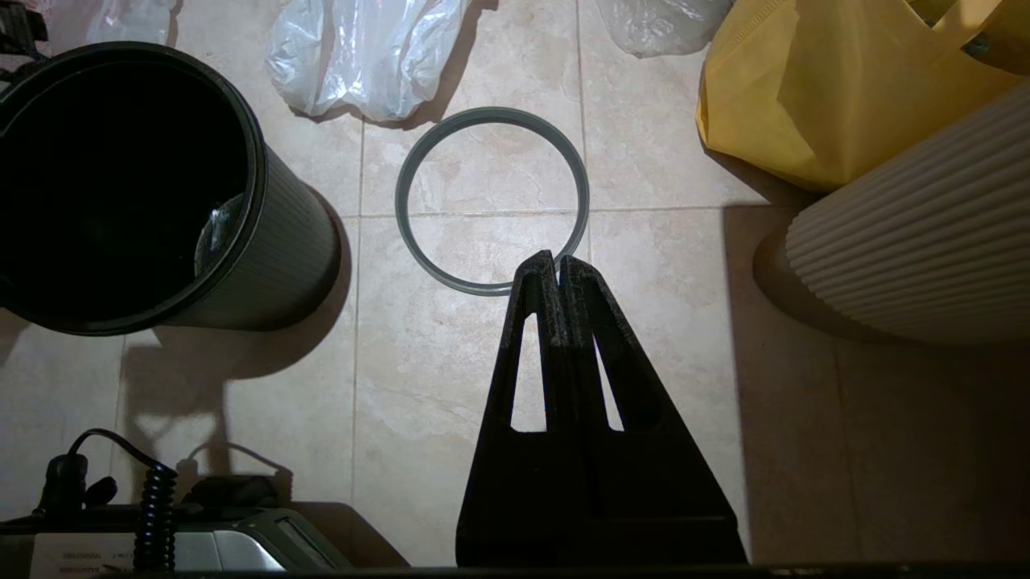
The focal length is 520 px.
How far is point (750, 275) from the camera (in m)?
0.671
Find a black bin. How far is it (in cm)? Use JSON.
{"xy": [141, 167], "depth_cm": 54.6}
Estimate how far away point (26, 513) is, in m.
0.634
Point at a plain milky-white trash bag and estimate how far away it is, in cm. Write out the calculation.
Pixel: (359, 51)
Edges: (265, 60), (446, 60)
Size in pixels = 446 - 265 = 181 px
Actual size ≈ 23.3 cm
Depth = focal length × actual size / size in pixels = 520 × 23.3 / 181 = 66.9 cm
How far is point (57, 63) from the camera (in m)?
0.442
